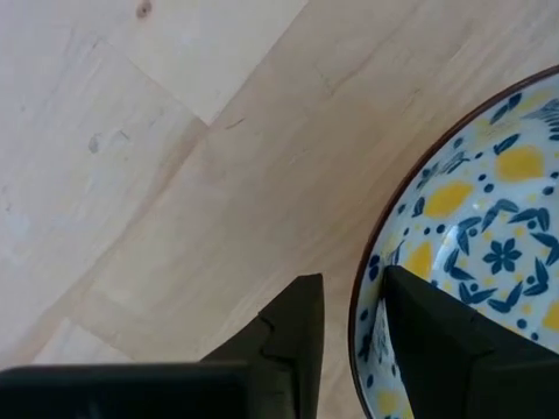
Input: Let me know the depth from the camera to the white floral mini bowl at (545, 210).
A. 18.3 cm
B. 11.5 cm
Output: B. 11.5 cm
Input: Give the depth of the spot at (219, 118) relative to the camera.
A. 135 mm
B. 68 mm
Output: A. 135 mm
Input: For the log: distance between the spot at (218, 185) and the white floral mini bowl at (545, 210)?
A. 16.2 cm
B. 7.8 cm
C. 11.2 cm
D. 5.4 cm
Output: C. 11.2 cm
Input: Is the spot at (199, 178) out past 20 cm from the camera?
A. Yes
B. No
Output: B. No
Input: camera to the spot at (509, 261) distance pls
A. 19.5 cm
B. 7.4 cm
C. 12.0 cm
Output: C. 12.0 cm
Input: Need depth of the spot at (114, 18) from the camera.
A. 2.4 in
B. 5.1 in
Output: B. 5.1 in
